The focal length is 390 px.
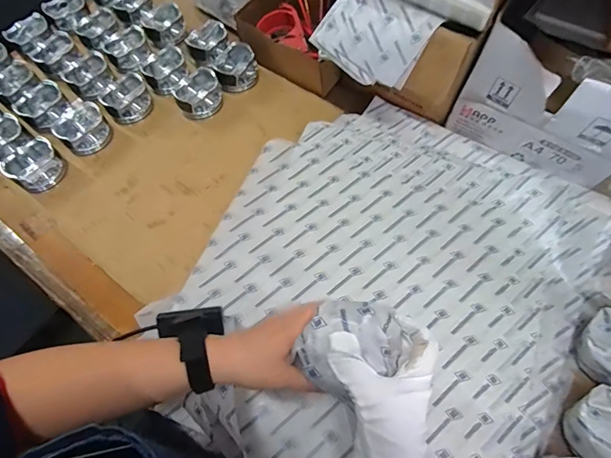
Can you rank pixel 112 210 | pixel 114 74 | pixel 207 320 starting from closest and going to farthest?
pixel 207 320, pixel 112 210, pixel 114 74

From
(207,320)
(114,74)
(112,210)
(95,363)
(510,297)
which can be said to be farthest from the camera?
(114,74)

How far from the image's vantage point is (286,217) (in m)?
0.583

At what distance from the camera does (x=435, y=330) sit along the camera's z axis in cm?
51.1

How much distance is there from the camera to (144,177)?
63.0cm

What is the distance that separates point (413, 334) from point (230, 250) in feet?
0.973

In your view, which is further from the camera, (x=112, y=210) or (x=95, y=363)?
(x=112, y=210)

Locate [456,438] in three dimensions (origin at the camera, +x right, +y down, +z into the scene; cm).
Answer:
(17.5, 24.3, 45.4)

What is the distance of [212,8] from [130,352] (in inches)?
27.96

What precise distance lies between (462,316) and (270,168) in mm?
356

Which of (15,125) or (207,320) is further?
(15,125)

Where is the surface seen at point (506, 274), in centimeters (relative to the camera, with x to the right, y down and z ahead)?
(27.9, 6.4, 54.5)

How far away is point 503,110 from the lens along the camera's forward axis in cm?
56.1

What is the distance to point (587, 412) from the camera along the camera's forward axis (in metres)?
0.441

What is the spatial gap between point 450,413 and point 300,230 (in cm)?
30.1

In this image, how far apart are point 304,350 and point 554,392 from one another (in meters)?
0.351

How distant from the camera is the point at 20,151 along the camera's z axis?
24.34 inches

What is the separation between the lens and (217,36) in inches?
29.25

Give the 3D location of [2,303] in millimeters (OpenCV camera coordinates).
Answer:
(-828, 203, 1031)

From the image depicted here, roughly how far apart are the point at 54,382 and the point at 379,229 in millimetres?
432

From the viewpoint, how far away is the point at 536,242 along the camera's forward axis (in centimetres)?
56.0

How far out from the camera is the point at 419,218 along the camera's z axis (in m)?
0.585
